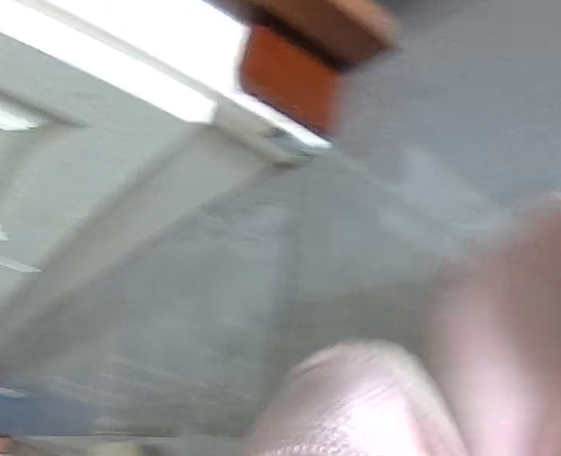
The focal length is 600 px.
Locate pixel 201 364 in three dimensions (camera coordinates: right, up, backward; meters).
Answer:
(-0.065, -0.107, -0.470)

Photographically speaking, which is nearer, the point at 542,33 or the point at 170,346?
the point at 542,33

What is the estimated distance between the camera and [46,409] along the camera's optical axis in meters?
0.782

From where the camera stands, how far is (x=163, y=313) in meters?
0.567

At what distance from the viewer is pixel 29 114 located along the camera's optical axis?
363 millimetres

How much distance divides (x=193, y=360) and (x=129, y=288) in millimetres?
206

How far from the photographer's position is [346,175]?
417mm

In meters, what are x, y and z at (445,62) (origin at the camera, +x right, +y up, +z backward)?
(0.106, 0.114, -0.384)

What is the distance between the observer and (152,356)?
0.552 metres

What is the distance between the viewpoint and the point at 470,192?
0.318m

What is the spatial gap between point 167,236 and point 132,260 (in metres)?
0.076

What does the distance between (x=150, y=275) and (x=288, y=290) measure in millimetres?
251

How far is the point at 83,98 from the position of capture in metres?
0.349

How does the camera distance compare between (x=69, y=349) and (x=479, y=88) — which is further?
(x=69, y=349)

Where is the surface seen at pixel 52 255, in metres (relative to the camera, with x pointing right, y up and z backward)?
(-0.228, -0.020, -0.568)

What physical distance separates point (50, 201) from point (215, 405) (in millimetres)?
210

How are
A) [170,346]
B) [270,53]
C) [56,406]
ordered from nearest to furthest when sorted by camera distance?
[270,53], [170,346], [56,406]

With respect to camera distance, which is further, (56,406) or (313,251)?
(56,406)

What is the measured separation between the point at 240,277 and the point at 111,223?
0.125 m

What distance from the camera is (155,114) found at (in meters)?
0.361

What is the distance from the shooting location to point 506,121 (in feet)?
1.041

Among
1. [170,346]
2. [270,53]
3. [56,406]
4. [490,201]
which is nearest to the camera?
[490,201]

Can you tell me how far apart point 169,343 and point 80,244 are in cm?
12.6
